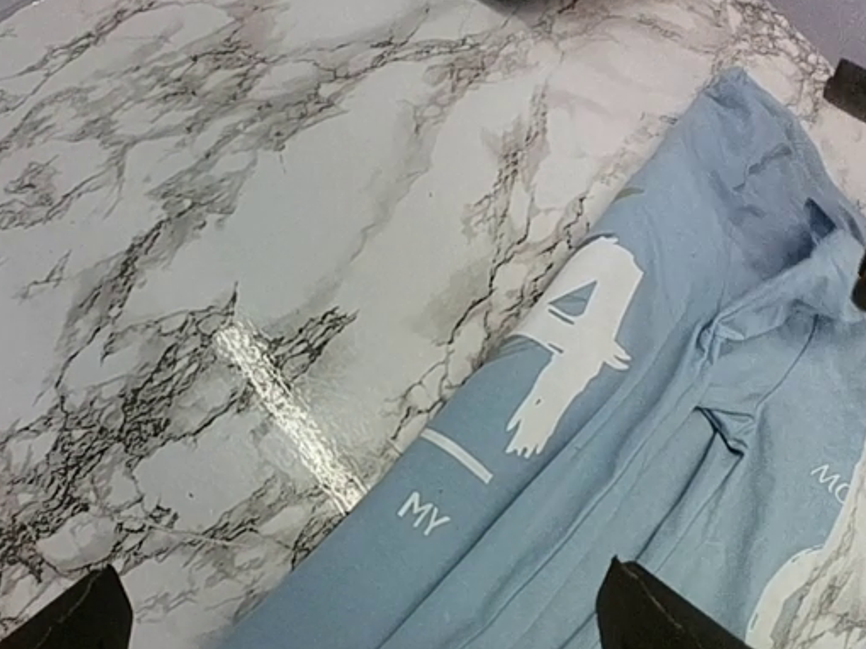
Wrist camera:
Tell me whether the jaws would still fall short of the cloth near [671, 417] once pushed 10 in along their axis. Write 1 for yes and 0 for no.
0
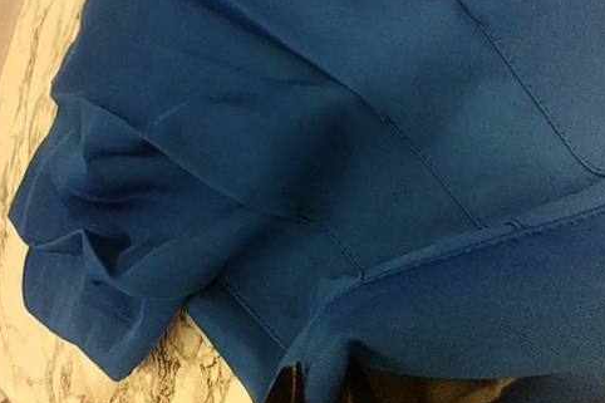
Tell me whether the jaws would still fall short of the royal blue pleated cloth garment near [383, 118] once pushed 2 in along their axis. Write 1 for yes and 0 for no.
1
